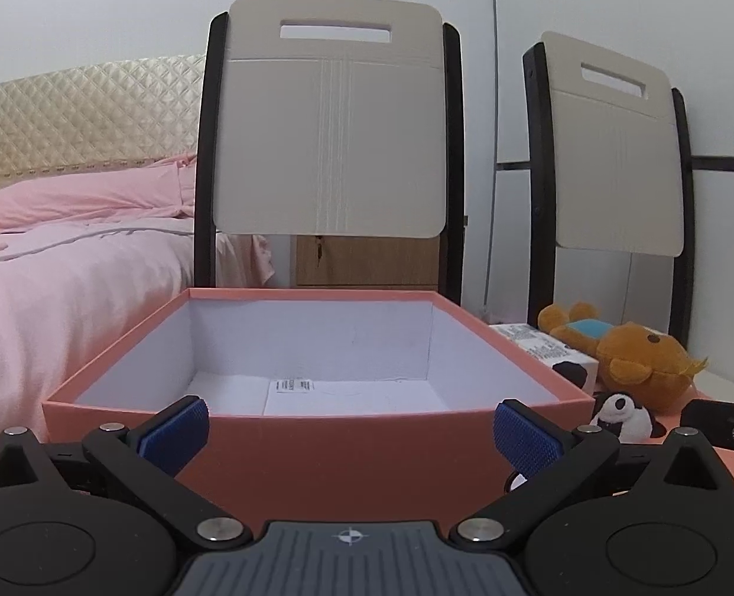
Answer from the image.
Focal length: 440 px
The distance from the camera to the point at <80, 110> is 105.5 centimetres.
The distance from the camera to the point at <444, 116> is 53.6 centimetres.
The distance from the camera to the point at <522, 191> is 130.0 centimetres.
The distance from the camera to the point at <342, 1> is 50.3 centimetres.
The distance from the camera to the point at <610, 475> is 8.3 centimetres.
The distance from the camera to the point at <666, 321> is 70.8 centimetres.
